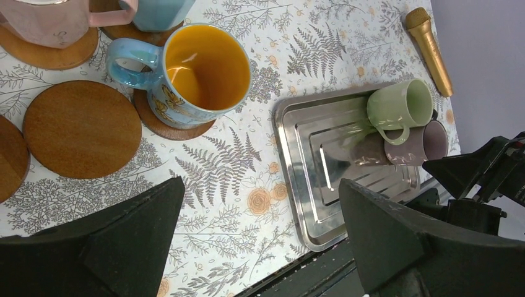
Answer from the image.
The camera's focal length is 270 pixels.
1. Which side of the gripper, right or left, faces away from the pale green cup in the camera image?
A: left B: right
A: left
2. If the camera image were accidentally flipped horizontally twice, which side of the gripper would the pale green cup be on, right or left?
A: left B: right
B: right
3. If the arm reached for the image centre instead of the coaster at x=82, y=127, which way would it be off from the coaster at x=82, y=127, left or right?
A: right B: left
A: right
